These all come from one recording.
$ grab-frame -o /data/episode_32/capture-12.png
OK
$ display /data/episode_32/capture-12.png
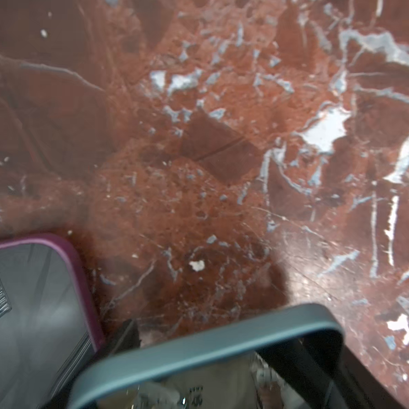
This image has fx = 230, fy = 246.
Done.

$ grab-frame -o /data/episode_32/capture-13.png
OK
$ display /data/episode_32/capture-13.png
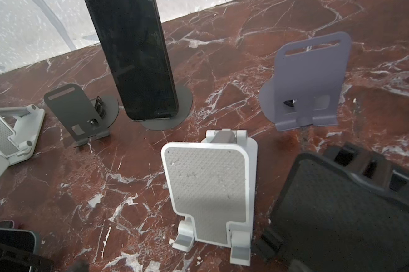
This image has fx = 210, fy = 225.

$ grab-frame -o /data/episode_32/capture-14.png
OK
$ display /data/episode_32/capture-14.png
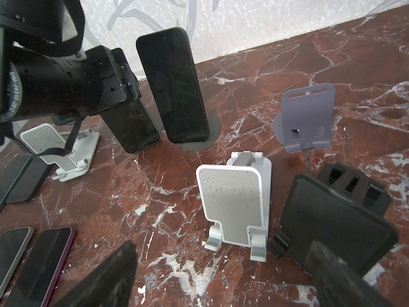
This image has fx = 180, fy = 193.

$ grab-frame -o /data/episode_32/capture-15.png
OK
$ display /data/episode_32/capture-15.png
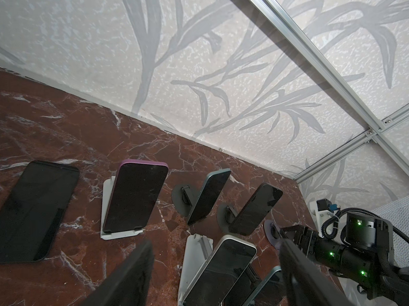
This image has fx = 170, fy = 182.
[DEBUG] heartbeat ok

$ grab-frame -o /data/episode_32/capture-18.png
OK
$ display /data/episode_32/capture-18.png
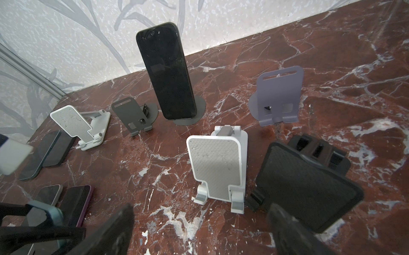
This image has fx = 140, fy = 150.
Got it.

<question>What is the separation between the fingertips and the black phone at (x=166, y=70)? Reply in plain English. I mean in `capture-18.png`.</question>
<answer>20.9 centimeters from the fingertips.</answer>
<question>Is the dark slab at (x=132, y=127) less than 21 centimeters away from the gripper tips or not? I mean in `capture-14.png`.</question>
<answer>No.</answer>
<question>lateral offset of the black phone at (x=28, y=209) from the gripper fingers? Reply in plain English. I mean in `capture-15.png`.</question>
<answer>28.3 centimeters left, roughly.</answer>
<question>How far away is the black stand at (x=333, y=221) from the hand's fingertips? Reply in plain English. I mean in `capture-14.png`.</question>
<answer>My estimate: 9.6 centimeters.</answer>
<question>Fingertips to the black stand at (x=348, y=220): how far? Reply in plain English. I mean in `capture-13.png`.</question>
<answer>9.4 centimeters from the fingertips.</answer>
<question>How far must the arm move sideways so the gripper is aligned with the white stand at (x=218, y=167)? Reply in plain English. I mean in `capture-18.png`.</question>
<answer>2.5 centimeters right, more or less.</answer>
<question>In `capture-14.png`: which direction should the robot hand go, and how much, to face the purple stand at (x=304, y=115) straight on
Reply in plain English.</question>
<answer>10.8 centimeters right and 1.5 centimeters up, then it's aligned.</answer>
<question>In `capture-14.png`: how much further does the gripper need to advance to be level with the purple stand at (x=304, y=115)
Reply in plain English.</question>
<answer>The purple stand at (x=304, y=115): 15.6 centimeters.</answer>
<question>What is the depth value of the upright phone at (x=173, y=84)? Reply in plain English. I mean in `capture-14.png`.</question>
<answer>Around 25.1 centimeters.</answer>
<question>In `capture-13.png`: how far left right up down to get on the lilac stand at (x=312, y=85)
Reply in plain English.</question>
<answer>Shift it 12.2 centimeters right and 4.9 centimeters up.</answer>
